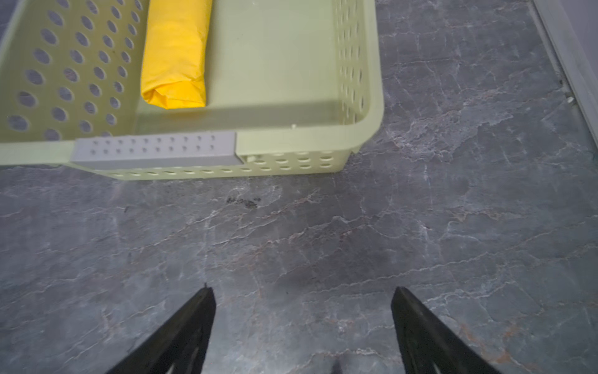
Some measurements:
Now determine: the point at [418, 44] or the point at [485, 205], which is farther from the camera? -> It's the point at [418, 44].
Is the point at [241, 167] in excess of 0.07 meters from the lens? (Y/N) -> Y
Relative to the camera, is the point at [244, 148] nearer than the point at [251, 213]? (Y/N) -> Y
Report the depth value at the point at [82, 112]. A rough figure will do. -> Its depth is about 0.15 meters.
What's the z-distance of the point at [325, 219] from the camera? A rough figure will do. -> It's about 0.16 meters away.
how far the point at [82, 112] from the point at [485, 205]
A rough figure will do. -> Best guess: 0.30 meters.
